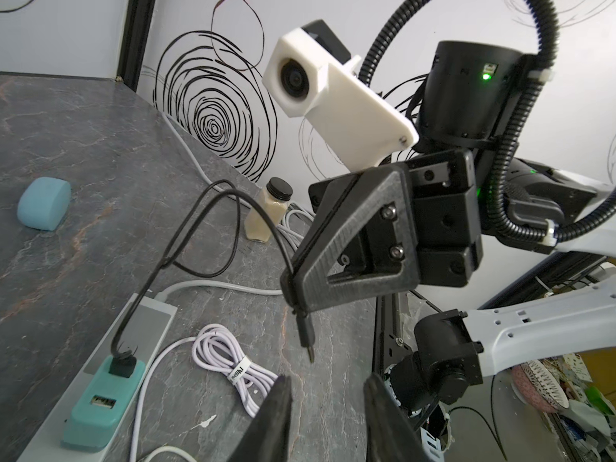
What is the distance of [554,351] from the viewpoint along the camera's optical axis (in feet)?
0.950

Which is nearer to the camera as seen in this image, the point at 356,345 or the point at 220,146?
the point at 356,345

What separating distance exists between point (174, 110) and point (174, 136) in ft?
0.427

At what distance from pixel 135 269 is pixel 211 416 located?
17.9 centimetres

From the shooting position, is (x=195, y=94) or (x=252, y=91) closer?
(x=252, y=91)

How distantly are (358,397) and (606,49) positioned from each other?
0.649 m

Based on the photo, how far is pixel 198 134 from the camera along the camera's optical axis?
0.656 meters

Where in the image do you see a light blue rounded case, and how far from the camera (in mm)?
(44, 204), 283 mm

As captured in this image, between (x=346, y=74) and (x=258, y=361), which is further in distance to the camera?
(x=258, y=361)

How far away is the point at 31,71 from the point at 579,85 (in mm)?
943

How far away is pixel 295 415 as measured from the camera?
0.299 m

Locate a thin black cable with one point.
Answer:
[198, 220]

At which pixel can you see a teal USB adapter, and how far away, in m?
[101, 400], 0.173 m

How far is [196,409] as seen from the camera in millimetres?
256

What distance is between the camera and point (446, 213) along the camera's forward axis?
0.454ft

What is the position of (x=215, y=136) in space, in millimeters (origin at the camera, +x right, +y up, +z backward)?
(-221, 213, -647)

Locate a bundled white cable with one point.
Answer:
(231, 356)

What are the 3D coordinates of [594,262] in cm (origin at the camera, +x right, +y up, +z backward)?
(59.9, -6.2, -49.6)

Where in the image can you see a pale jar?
(269, 210)

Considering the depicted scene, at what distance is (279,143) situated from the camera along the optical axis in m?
0.610

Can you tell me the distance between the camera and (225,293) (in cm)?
36.3

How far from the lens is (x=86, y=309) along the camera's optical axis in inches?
10.55
